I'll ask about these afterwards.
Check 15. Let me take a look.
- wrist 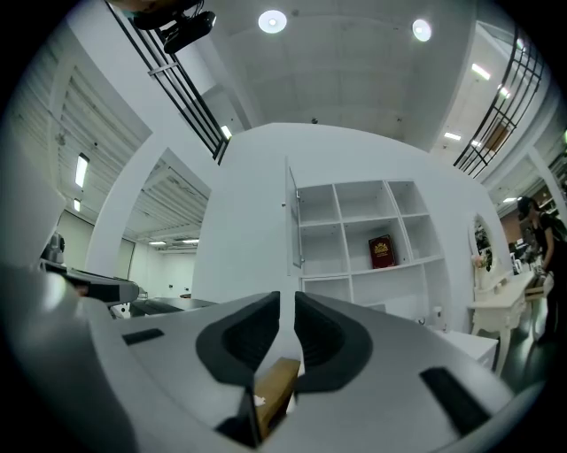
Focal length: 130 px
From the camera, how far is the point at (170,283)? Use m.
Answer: Approximately 4.51 m.
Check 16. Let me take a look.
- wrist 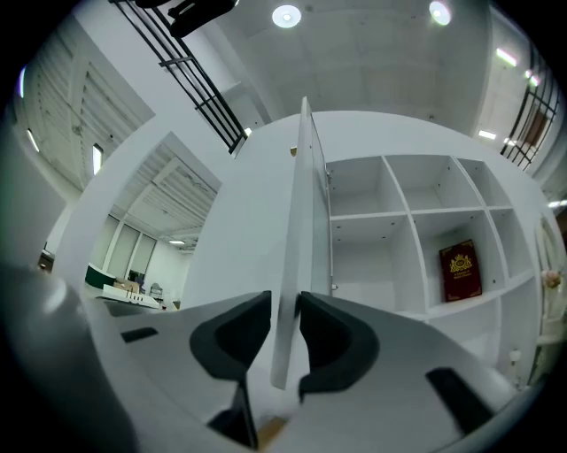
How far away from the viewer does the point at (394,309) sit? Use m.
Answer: Approximately 0.41 m.
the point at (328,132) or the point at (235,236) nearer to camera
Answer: The point at (235,236).
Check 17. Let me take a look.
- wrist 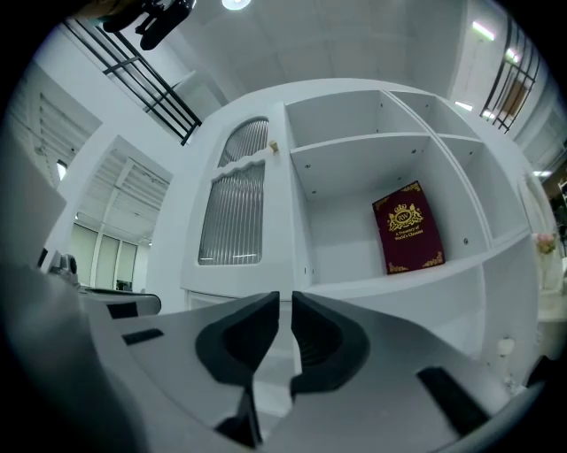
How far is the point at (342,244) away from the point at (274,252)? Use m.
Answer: Approximately 0.30 m.
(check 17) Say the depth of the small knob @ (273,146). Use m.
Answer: Approximately 0.29 m.
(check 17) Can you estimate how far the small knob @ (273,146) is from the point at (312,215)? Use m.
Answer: Approximately 0.29 m.
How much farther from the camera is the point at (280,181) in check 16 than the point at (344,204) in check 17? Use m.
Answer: 0.60 m.
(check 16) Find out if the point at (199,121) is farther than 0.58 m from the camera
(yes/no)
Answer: Yes.
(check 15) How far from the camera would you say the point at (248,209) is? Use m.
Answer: Approximately 1.38 m.
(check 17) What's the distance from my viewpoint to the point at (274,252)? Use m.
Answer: Approximately 0.22 m.
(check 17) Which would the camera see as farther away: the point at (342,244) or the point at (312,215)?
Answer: The point at (312,215).
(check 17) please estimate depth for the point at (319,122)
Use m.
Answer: Approximately 0.49 m.
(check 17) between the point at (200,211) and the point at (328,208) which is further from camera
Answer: The point at (328,208).
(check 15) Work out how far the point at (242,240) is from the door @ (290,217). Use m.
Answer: Approximately 0.80 m.
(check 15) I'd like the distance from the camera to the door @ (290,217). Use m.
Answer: Approximately 0.59 m.
